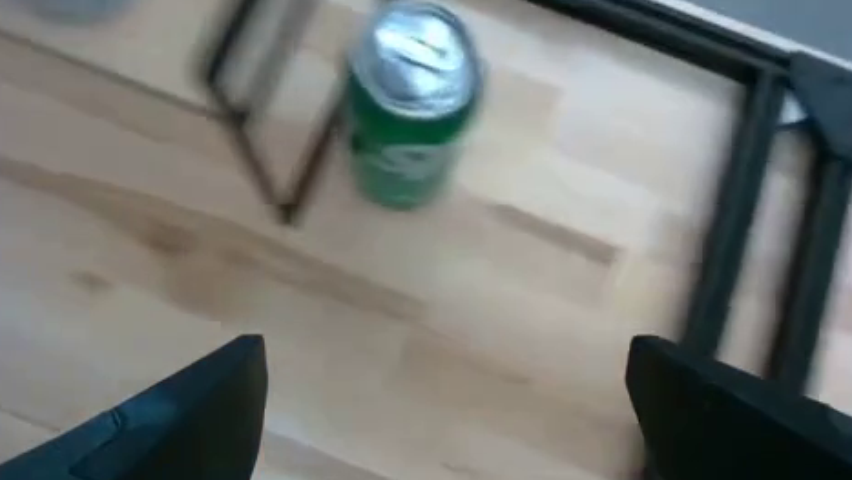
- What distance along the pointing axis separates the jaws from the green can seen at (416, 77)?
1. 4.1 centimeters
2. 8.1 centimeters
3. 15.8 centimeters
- 3
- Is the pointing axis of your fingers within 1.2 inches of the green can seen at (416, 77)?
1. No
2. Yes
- 1
